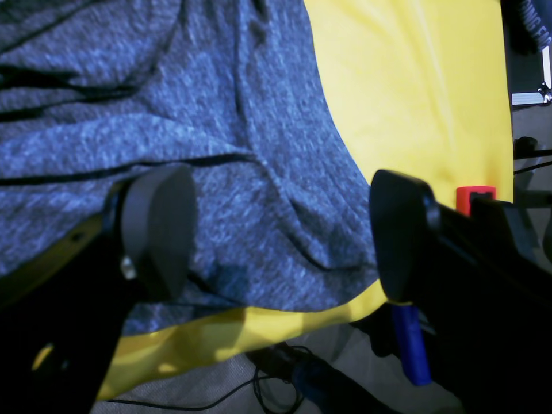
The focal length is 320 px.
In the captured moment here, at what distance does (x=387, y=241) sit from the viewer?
92mm

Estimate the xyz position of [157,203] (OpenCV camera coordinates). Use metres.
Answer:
(-0.030, -0.001, 0.081)

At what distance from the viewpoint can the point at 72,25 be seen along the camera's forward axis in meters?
0.123

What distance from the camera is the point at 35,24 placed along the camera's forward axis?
118 mm

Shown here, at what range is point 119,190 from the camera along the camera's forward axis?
0.078 metres

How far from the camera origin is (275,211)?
146mm

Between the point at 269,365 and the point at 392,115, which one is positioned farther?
the point at 269,365

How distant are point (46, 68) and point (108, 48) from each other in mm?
23

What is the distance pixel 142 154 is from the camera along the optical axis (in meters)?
0.128

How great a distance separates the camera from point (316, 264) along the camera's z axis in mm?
151

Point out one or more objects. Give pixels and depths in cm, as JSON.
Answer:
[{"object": "small red clamp", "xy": [474, 195], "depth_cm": 19.0}]

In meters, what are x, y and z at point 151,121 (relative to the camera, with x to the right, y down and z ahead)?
(-0.050, -0.035, 0.130)

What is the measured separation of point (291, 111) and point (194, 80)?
0.048m

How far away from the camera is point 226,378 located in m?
0.888

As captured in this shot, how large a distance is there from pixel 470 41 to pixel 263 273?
0.199 meters

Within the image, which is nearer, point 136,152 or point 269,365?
point 136,152

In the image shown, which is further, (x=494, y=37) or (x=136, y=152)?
(x=494, y=37)

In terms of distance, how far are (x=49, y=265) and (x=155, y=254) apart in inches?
0.85
